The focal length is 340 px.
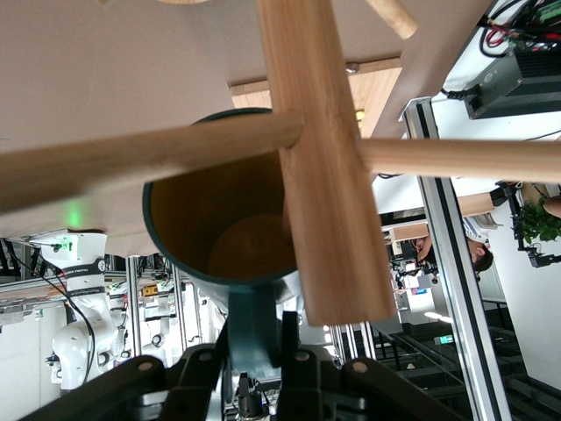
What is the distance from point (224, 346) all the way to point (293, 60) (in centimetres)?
10.1

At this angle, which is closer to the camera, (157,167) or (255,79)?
(157,167)

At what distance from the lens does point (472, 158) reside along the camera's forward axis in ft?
0.260

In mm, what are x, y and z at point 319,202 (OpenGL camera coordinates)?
(9, 3, -88)

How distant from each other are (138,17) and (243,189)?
261 mm

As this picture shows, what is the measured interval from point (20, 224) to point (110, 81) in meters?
0.754

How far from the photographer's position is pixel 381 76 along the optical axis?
1.573ft

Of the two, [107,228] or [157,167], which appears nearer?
[157,167]

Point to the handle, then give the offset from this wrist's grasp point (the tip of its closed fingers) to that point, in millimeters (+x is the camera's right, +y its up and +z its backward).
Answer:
(253, 324), offset (0, 24, 47)

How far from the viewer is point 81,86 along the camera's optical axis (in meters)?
0.422

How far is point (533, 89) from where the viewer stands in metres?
0.515

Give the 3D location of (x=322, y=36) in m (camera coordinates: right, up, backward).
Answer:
(0.011, 0.052, -0.099)

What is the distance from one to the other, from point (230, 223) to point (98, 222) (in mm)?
989

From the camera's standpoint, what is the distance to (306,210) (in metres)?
0.090

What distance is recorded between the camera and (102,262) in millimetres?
1153

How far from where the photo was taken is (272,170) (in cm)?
18.2

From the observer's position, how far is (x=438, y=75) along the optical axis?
531mm

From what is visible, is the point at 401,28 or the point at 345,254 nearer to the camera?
the point at 345,254

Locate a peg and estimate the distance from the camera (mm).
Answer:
[148, 153], 65 mm
